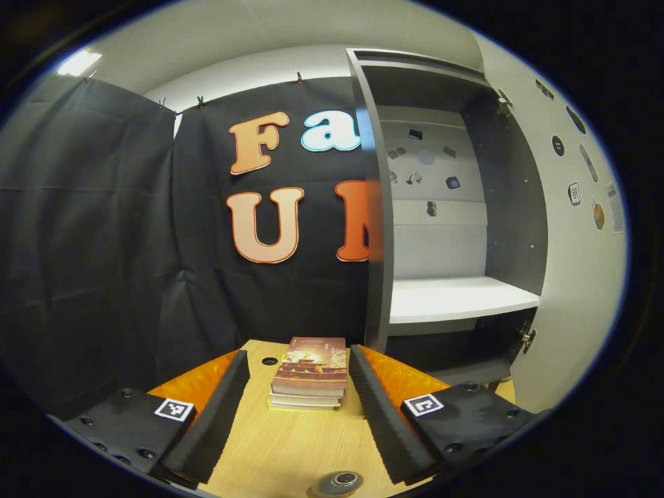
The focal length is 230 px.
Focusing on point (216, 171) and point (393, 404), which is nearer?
point (393, 404)

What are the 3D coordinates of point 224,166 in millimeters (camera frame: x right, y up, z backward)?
(-428, 394, -772)

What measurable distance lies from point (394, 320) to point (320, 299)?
0.48 meters

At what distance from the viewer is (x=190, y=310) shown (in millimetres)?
754

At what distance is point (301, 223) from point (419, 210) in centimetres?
39.2

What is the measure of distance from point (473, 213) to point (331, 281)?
53.4cm

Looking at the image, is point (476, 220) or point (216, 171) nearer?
point (476, 220)

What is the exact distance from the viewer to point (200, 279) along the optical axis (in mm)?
779

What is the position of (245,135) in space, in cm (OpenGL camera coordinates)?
(-33.7, 54.0, -75.5)

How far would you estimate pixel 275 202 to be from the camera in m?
0.75

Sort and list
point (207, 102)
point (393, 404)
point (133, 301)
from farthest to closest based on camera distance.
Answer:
point (207, 102) → point (133, 301) → point (393, 404)

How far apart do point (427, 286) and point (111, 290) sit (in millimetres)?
926

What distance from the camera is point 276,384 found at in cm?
38.9

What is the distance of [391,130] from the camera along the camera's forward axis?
577 millimetres

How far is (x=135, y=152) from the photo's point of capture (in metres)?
0.53

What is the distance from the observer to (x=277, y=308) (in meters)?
0.79

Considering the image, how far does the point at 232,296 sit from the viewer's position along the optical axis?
31.84 inches

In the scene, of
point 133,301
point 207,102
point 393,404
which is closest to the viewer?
point 393,404

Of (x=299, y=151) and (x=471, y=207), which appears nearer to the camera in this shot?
(x=471, y=207)

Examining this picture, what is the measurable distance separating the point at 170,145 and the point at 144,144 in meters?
0.16

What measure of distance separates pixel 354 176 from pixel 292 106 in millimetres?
449

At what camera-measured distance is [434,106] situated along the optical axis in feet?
1.77

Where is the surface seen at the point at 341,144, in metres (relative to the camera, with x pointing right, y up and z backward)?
(0.048, 0.424, -0.719)
